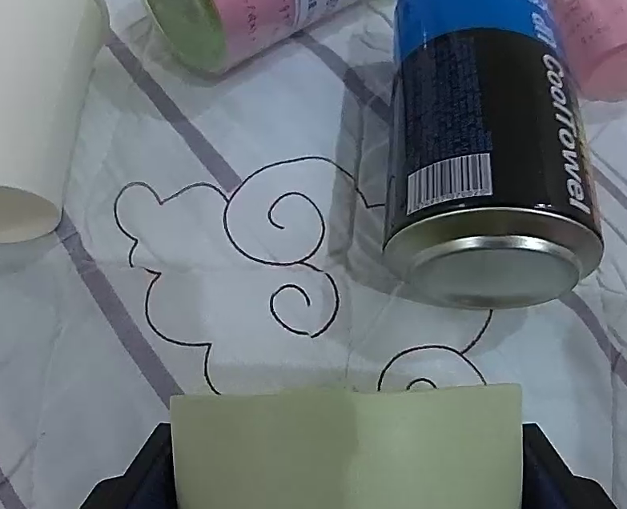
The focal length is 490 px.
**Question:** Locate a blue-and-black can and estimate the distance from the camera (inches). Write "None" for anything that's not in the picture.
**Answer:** column 488, row 135, 4.6 in

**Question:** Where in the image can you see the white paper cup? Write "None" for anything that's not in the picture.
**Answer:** column 8, row 95

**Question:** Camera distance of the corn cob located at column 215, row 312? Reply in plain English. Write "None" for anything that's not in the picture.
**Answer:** None

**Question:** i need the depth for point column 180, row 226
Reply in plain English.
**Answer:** From the viewpoint of this photo, point column 180, row 226 is 6.5 in away.

